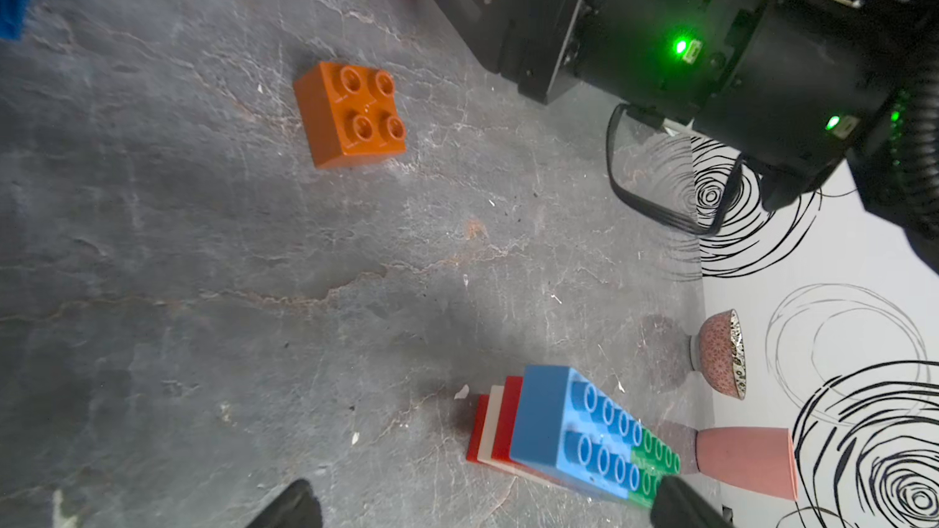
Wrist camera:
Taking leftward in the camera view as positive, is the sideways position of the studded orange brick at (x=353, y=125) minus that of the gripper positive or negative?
positive
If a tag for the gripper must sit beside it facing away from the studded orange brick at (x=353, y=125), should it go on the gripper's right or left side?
right
